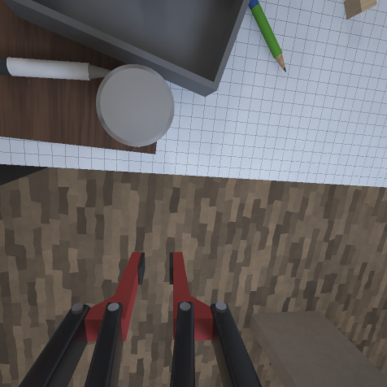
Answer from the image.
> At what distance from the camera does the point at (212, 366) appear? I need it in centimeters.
126.8 centimeters, roughly.
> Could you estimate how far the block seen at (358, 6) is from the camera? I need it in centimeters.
Its depth is about 31.8 centimeters.
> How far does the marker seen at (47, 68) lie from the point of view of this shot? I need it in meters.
About 0.249 meters.
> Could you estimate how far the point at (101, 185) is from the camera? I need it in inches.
About 35.0 inches.
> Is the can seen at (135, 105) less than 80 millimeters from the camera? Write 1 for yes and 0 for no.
0
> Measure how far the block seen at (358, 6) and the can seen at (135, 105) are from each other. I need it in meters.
0.340 meters
